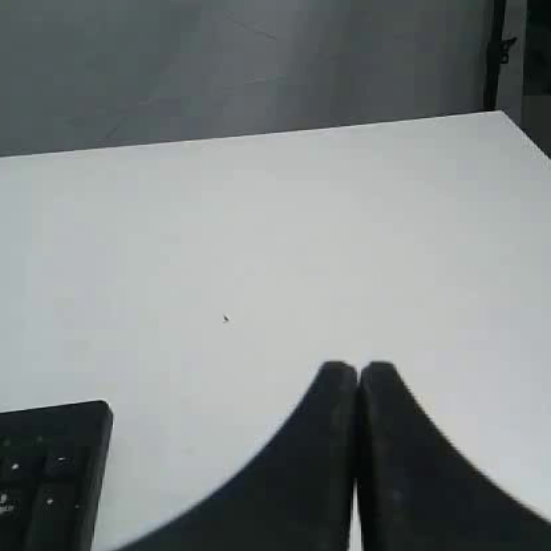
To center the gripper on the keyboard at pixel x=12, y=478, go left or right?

The keyboard at pixel x=12, y=478? left.

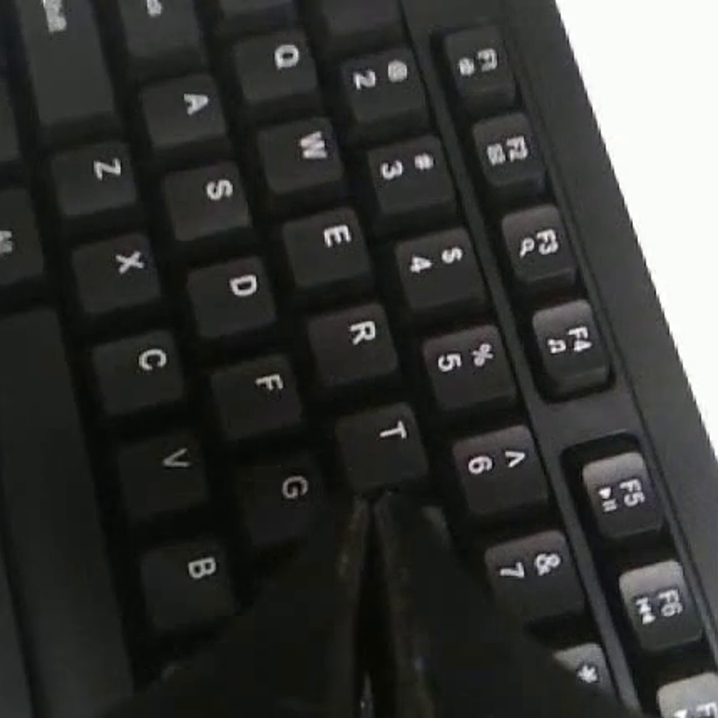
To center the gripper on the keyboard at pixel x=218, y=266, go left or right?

The keyboard at pixel x=218, y=266? left.

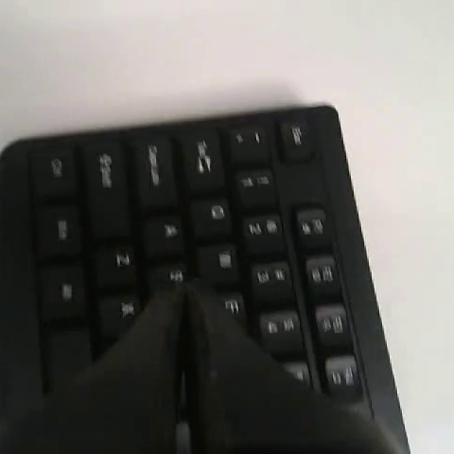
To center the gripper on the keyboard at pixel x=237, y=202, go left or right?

The keyboard at pixel x=237, y=202? right.

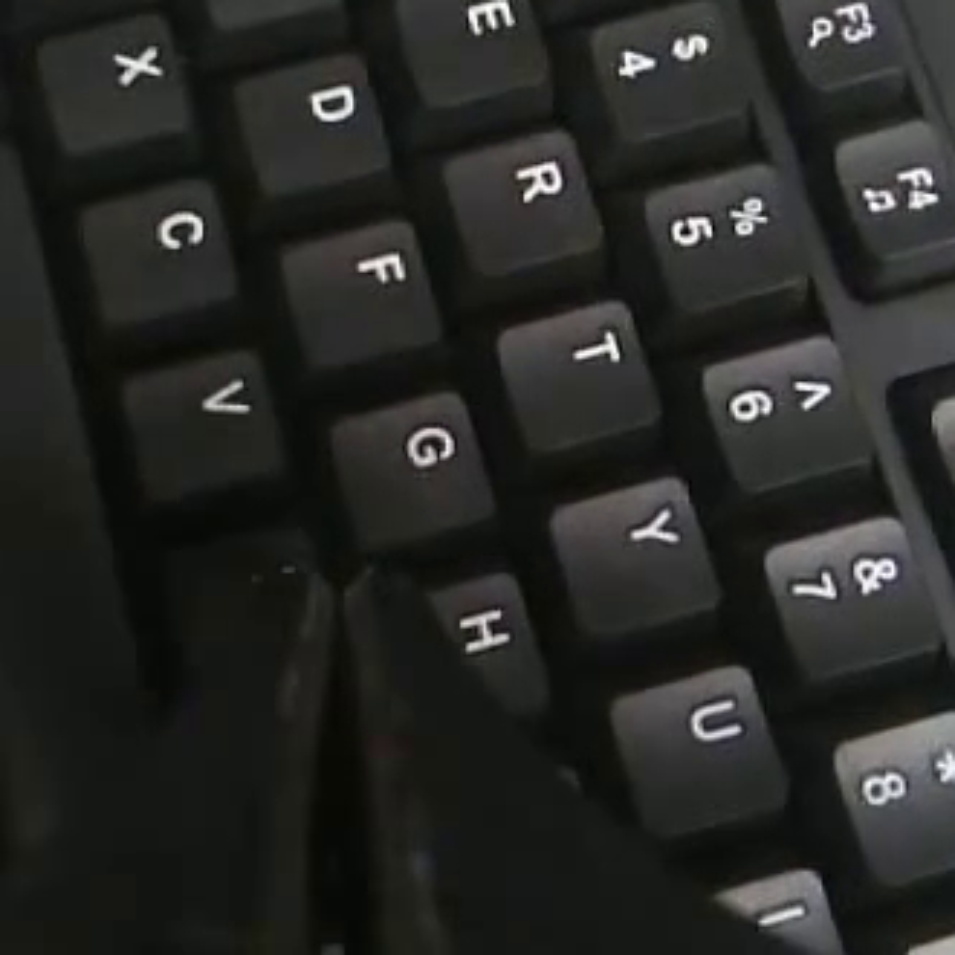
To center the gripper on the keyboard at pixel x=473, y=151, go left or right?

The keyboard at pixel x=473, y=151? right.

